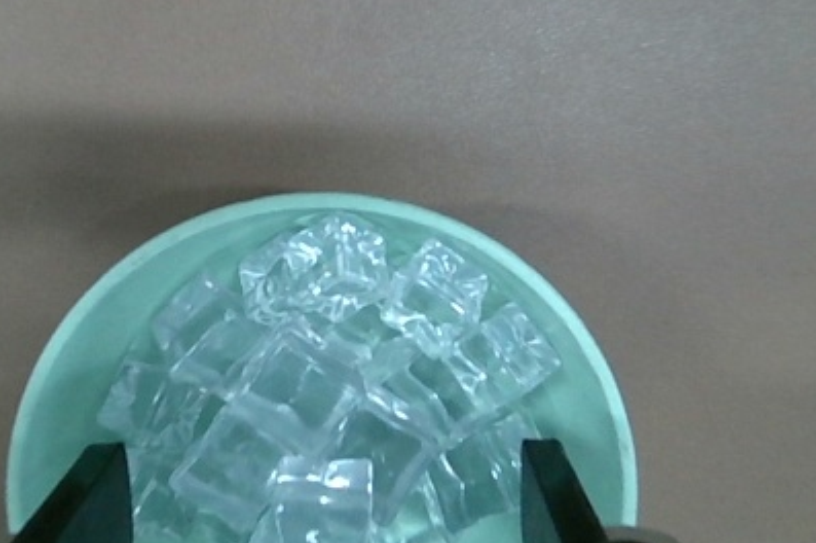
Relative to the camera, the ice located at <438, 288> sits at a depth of 177 mm.
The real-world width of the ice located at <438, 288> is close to 20 mm.
